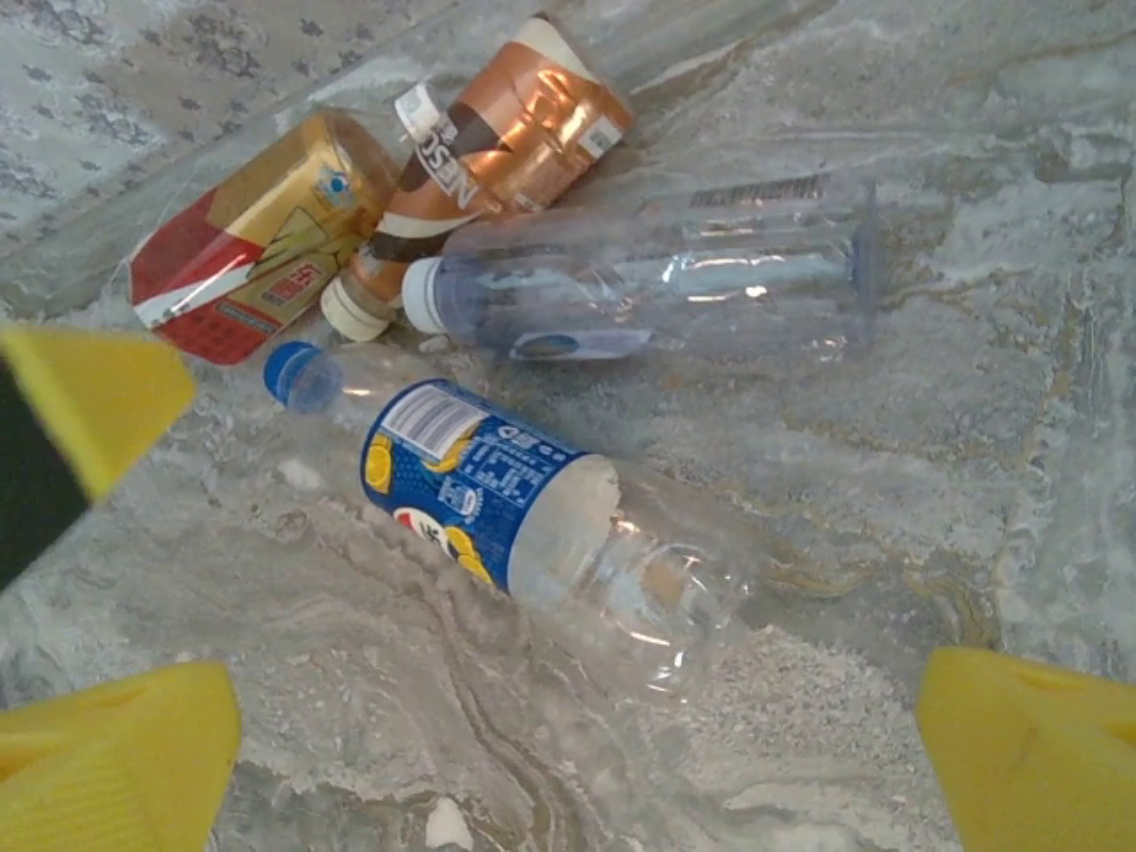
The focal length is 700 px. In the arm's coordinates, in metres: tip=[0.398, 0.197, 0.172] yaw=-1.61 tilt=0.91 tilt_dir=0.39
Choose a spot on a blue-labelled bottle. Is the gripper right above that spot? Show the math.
Blue-labelled bottle: pixel (481, 489)
Going straight down, the gripper lands at: (805, 685)
Error right in the picture: about -0.080 m
Error up in the picture: about 0.061 m
Picture right, in the arm's axes = (cos(yaw), sin(yaw)) = (cos(-1.61), sin(-1.61)) = (-0.039, -0.999)
Picture up, in the arm's axes = (-sin(yaw), cos(yaw)) = (0.999, -0.039)
Move = error right * picture right + error up * picture up = -0.080 * (-0.039, -0.999) + 0.061 * (0.999, -0.039) = (0.064, 0.078) m
Target = tip + move = (0.398, 0.197) + (0.064, 0.078) = (0.462, 0.275) m
Distance to move = sqrt(0.064^2 + 0.078^2) = 0.101 m
Lined up (within 0.02 m)? 0.101 >= 0.02, so no
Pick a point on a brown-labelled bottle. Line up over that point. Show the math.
Brown-labelled bottle: pixel (524, 134)
Going straight down, the gripper lands at: (805, 685)
Error right in the picture: about -0.066 m
Error up in the picture: about 0.199 m
Picture right, in the arm's axes = (cos(yaw), sin(yaw)) = (cos(-1.61), sin(-1.61)) = (-0.039, -0.999)
Picture up, in the arm's axes = (-sin(yaw), cos(yaw)) = (0.999, -0.039)
Move = error right * picture right + error up * picture up = -0.066 * (-0.039, -0.999) + 0.199 * (0.999, -0.039) = (0.201, 0.058) m
Target = tip + move = (0.398, 0.197) + (0.201, 0.058) = (0.599, 0.255) m
Distance to move = sqrt(0.201^2 + 0.058^2) = 0.209 m
Lined up before the move (within 0.02 m)? 0.209 >= 0.02, so no
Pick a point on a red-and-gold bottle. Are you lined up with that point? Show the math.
Red-and-gold bottle: pixel (268, 240)
Going straight down, the gripper lands at: (805, 685)
Error right in the picture: about -0.202 m
Error up in the picture: about 0.196 m
Picture right, in the arm's axes = (cos(yaw), sin(yaw)) = (cos(-1.61), sin(-1.61)) = (-0.039, -0.999)
Picture up, in the arm's axes = (-sin(yaw), cos(yaw)) = (0.999, -0.039)
Move = error right * picture right + error up * picture up = -0.202 * (-0.039, -0.999) + 0.196 * (0.999, -0.039) = (0.204, 0.194) m
Target = tip + move = (0.398, 0.197) + (0.204, 0.194) = (0.602, 0.391) m
Distance to move = sqrt(0.204^2 + 0.194^2) = 0.282 m
Lined up (within 0.02 m)? 0.282 >= 0.02, so no
